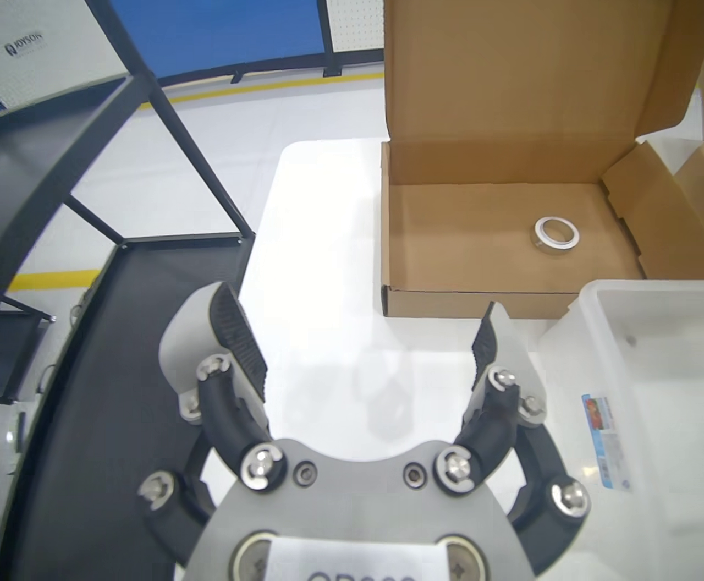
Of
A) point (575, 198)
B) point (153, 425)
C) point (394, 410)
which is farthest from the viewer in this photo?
point (153, 425)

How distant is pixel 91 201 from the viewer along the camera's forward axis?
4.918 ft

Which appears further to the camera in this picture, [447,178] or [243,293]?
[447,178]

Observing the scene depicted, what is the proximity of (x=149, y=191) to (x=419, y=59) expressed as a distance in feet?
5.78

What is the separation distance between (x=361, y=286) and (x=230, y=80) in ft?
8.91

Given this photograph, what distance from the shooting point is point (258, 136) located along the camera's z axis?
64.11 inches

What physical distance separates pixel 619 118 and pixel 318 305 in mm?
414

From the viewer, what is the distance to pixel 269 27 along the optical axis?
1.69 meters

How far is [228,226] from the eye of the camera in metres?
1.27

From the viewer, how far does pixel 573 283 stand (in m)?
0.28

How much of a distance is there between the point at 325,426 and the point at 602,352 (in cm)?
21.7

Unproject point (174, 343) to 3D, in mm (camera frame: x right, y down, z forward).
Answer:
(-58, 17, 85)

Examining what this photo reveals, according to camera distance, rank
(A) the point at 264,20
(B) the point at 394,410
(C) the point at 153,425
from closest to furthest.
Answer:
1. (B) the point at 394,410
2. (C) the point at 153,425
3. (A) the point at 264,20

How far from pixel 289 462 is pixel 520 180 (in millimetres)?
432

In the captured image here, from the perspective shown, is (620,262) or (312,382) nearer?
(312,382)

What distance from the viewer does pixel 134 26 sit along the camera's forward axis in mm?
1653

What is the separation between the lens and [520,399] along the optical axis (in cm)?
8.0

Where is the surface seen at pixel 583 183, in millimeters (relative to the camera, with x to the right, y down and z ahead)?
(327, -152, 349)

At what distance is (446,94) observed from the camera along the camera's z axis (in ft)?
0.92

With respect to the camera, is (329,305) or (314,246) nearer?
(329,305)

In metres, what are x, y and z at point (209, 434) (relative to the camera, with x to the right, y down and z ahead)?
(-0.040, 0.040, 0.072)

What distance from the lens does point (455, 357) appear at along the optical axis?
0.850ft

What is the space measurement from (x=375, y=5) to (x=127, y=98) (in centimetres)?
207.1
